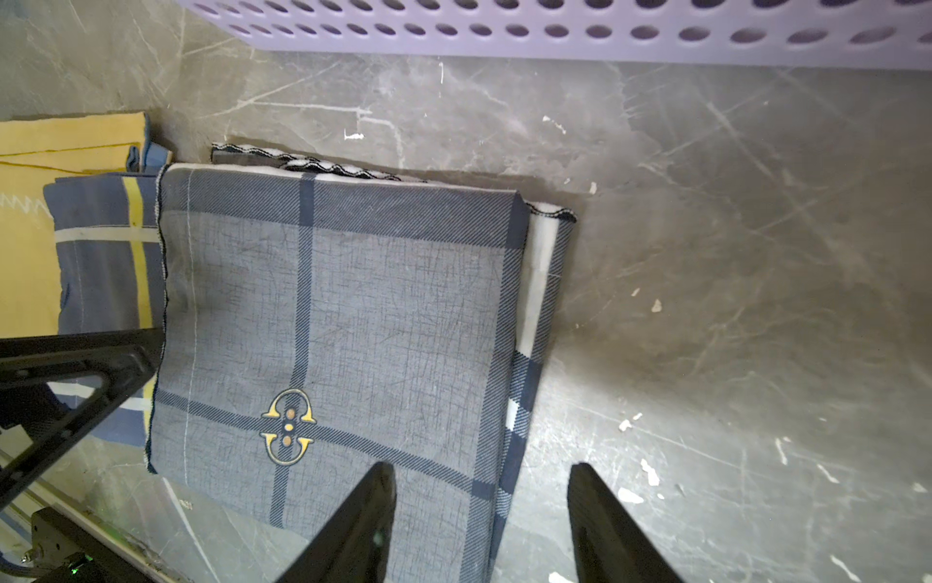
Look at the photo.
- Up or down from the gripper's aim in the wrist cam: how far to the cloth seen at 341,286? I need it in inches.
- Up by 0.6 in.
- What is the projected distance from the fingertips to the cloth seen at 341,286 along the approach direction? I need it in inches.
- Roughly 3.5 in.
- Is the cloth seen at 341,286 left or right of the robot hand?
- Left.
